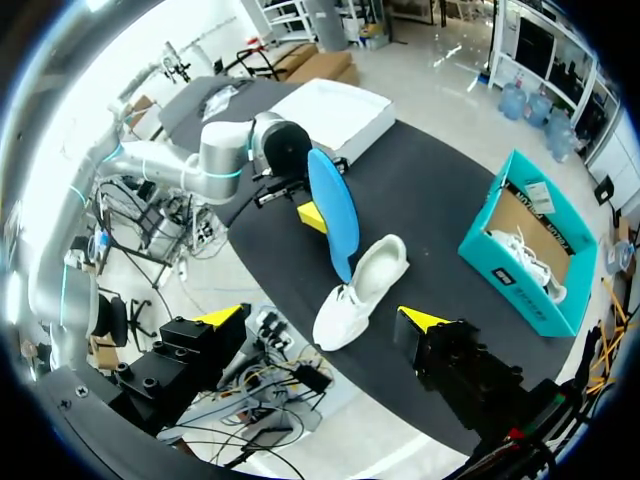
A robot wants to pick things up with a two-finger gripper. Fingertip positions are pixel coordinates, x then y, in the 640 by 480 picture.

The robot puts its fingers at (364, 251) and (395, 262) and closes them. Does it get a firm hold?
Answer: No

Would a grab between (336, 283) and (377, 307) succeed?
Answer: Yes

